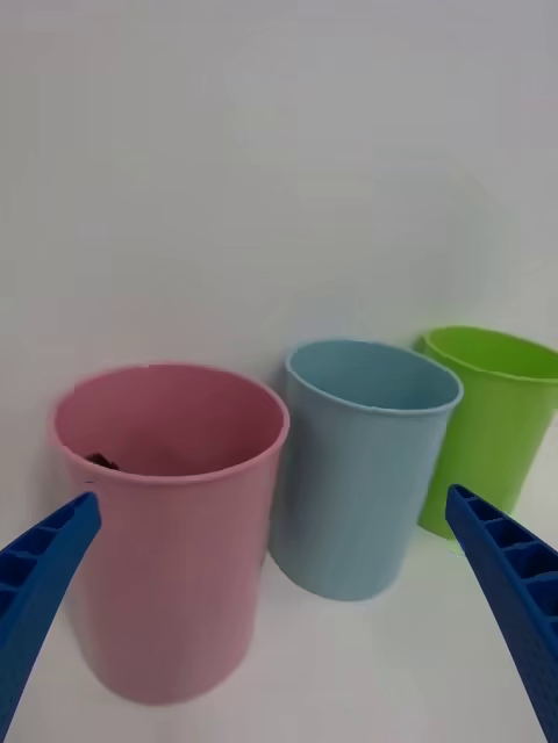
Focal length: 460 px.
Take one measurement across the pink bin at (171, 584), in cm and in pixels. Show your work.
Real size ≈ 26.6 cm
Edges: (164, 365), (197, 694)
Size in the image = √((197 − 164)² + (694 − 365)²) = 331 px
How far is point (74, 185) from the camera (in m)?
0.33
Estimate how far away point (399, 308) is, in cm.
52.9
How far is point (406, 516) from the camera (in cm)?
43.2
